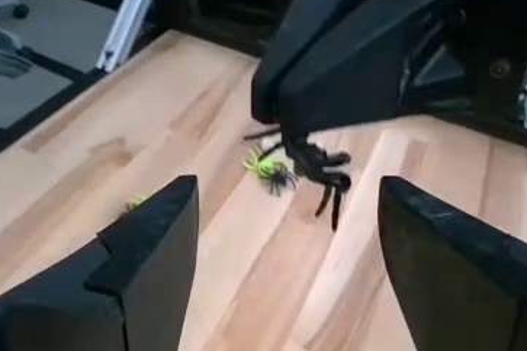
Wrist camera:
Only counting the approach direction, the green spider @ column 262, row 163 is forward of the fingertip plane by 272 mm.
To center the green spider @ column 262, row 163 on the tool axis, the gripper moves 4 mm to the left and 120 mm down.
